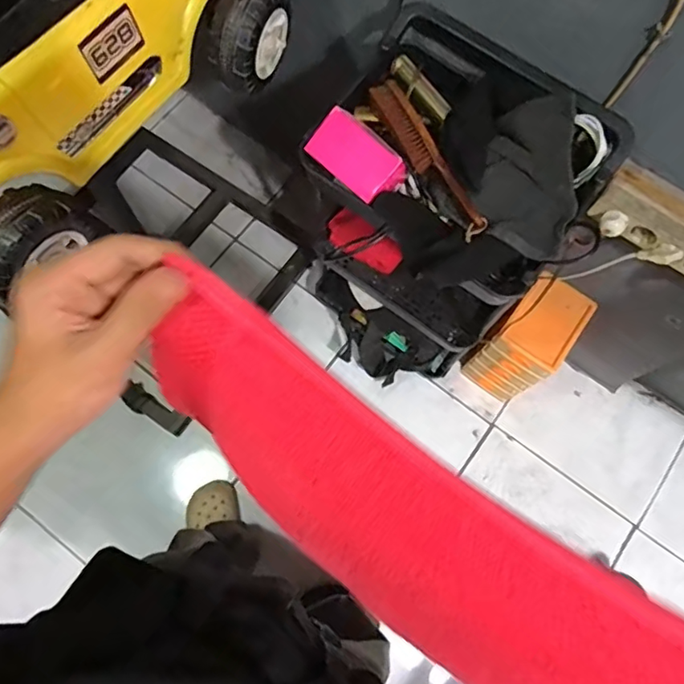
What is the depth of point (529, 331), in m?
1.143
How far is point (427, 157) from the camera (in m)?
0.721
